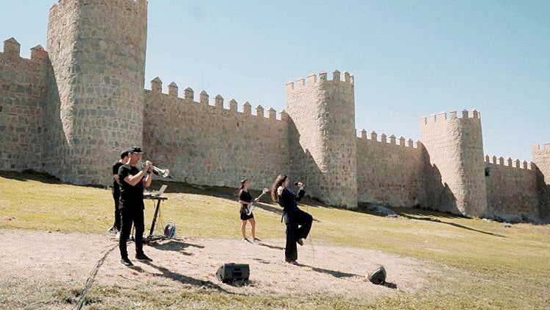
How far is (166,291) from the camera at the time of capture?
5.85m

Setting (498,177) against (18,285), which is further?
(498,177)

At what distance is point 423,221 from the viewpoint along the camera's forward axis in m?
28.9

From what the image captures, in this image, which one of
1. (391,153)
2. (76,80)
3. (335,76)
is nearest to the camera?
(76,80)

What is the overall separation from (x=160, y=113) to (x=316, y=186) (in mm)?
12379

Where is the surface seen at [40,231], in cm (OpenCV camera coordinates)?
(-538, 176, 920)

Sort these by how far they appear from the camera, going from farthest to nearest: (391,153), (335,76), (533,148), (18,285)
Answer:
(533,148) > (391,153) > (335,76) > (18,285)

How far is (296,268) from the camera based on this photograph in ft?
28.5

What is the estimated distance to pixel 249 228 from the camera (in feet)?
47.4

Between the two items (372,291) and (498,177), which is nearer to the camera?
(372,291)

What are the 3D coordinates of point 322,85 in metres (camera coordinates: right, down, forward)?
(3.49, -5.18, 31.27)

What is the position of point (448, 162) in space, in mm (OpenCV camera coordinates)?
(15643, 652, 39387)

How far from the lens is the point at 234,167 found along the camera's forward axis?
2894 centimetres

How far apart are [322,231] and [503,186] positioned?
35160 mm

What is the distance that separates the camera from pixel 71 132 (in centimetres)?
1888

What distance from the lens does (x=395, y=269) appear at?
10128 mm

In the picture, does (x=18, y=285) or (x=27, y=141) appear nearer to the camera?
(x=18, y=285)

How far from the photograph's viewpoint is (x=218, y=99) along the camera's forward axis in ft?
93.1

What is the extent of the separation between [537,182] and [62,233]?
50421 millimetres

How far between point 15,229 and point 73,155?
1048 centimetres

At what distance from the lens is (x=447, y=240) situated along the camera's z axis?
64.7ft

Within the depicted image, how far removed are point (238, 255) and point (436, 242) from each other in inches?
465

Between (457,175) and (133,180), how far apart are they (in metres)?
36.6
